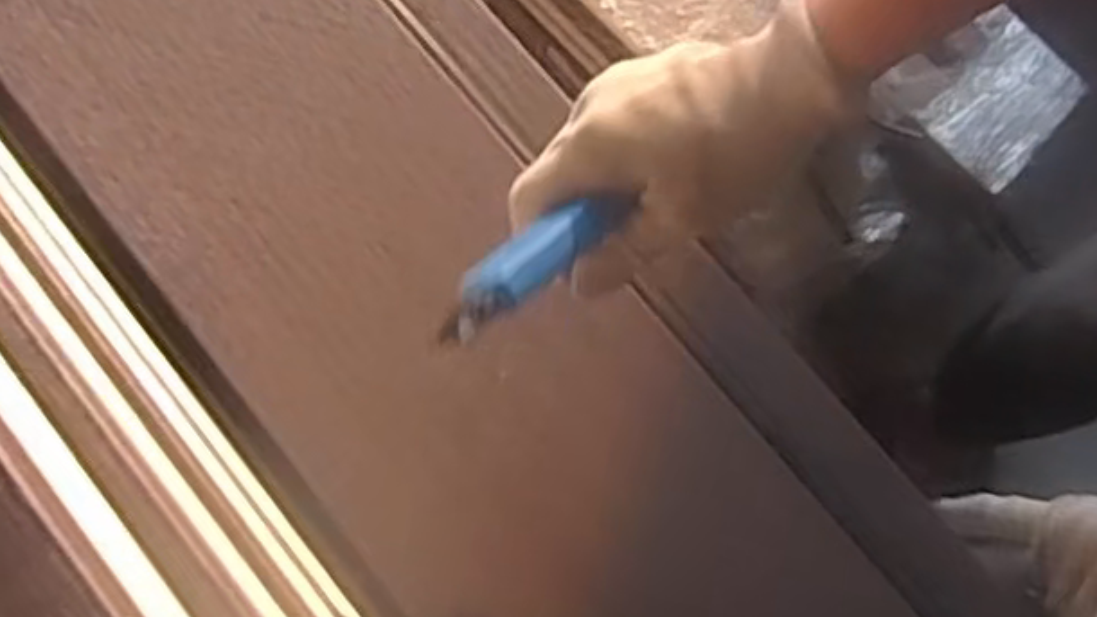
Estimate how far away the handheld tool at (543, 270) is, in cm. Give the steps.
Edges: (439, 338), (632, 198)
True size parallel to the image plane ≈ 8.7 cm
Size in the image = √((632 - 439)² + (338 - 198)²) = 238 px
Focal length ≈ 1160 px
Depth = focal length × true size / size in the image = 1160 × 8.7 / 238 = 42.4 cm
